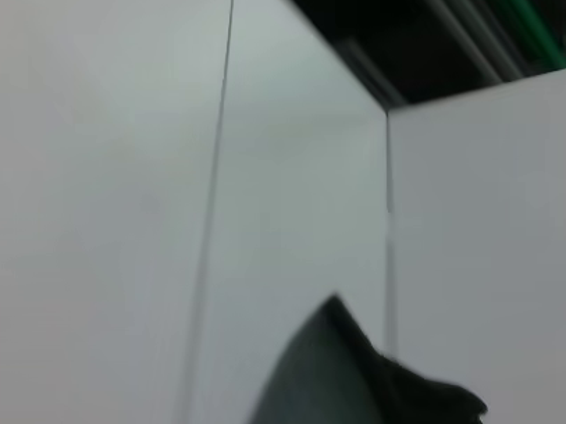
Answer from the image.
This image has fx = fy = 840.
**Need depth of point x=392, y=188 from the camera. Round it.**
1.10m.

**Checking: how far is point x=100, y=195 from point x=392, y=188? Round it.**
0.54m.

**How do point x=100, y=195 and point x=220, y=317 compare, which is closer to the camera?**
Point x=100, y=195.

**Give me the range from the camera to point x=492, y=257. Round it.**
1.00m.

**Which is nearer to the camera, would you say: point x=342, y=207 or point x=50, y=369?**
Point x=50, y=369.

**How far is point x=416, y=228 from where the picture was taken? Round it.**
1.06m.

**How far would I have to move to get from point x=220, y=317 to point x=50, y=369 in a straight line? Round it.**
0.21m.

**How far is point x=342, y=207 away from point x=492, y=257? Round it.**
0.18m.

